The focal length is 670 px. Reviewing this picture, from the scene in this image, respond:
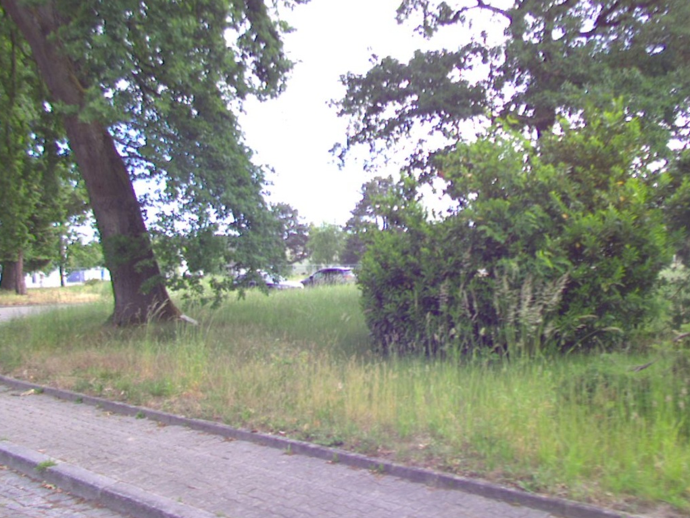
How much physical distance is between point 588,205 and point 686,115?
509 cm

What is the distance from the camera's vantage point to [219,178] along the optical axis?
13539 millimetres

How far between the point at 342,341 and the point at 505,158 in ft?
13.6

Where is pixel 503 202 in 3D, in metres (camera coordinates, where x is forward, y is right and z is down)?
(9.18, 2.16, -0.75)

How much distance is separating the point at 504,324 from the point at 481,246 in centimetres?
118

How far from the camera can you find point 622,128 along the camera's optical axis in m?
10.1

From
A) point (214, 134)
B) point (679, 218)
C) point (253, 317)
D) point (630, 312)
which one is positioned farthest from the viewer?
point (253, 317)

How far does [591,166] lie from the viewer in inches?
391

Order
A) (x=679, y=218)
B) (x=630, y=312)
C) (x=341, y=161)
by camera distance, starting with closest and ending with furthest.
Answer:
(x=630, y=312) < (x=679, y=218) < (x=341, y=161)

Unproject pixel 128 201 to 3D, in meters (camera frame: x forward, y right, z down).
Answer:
(14.69, -4.67, -1.20)

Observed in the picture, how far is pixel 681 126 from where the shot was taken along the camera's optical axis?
12968mm

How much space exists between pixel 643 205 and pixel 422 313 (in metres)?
3.35

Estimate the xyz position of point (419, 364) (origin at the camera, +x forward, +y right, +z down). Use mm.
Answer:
(8622, 956, 1315)

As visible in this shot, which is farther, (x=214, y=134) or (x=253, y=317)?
(x=253, y=317)

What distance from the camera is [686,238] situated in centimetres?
951

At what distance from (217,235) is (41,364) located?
11.5 feet

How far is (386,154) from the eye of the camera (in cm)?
2465

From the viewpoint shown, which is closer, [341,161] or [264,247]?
[264,247]

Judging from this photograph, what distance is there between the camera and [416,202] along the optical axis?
388 inches

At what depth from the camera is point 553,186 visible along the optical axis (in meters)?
9.26

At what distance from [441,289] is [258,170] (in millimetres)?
7057

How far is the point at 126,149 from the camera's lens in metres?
14.3

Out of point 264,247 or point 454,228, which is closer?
point 454,228
